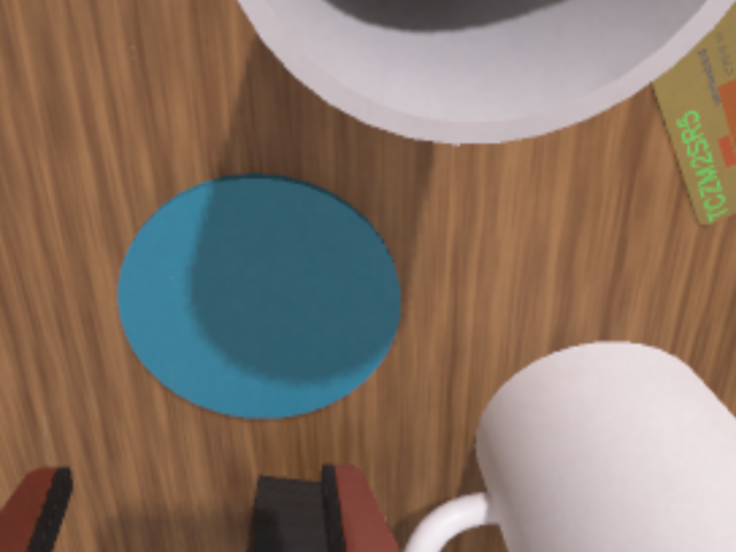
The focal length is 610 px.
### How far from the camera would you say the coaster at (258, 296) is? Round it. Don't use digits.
twenty centimetres

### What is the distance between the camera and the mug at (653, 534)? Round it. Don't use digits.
seventeen centimetres

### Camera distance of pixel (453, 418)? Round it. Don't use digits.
twenty-four centimetres

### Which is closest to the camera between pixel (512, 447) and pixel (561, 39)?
pixel (561, 39)

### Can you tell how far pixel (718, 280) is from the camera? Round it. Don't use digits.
twenty-two centimetres

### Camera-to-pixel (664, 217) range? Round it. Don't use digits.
twenty centimetres

